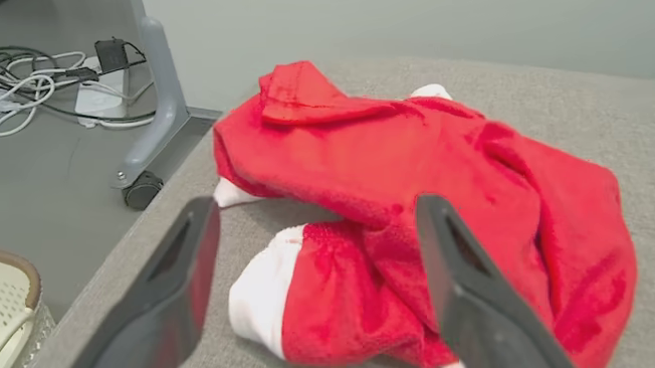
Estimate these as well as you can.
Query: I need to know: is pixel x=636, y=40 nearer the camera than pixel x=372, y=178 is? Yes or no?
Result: No.
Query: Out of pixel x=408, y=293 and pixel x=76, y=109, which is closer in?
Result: Pixel x=408, y=293.
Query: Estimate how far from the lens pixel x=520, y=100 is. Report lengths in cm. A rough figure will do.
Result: 34 cm.
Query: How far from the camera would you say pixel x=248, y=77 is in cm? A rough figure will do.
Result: 80 cm.
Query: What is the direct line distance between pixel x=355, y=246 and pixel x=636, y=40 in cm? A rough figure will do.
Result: 55 cm.
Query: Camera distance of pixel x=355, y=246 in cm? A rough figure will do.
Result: 21 cm.
